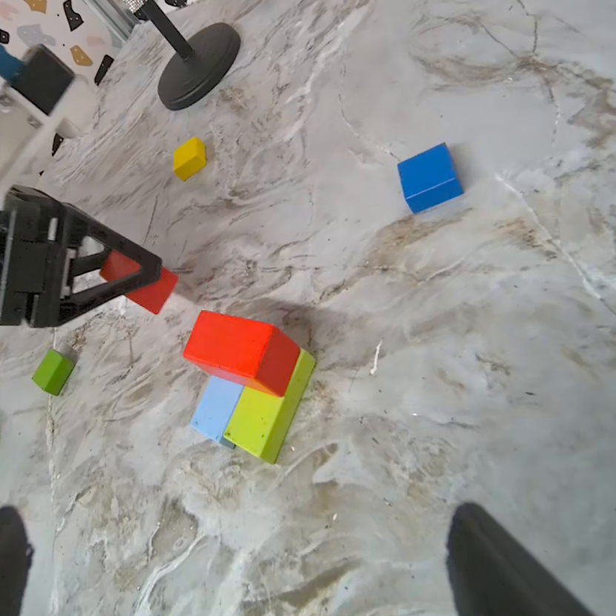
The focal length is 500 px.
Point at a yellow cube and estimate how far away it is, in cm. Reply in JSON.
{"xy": [256, 431], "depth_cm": 27.3}
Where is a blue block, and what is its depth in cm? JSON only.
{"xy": [222, 393], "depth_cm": 30.1}
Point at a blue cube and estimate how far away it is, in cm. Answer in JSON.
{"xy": [429, 171], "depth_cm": 29.1}
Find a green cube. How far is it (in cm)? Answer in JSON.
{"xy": [53, 369], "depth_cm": 43.2}
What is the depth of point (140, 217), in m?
0.503
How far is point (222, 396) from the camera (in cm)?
30.0
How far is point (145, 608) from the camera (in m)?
0.277
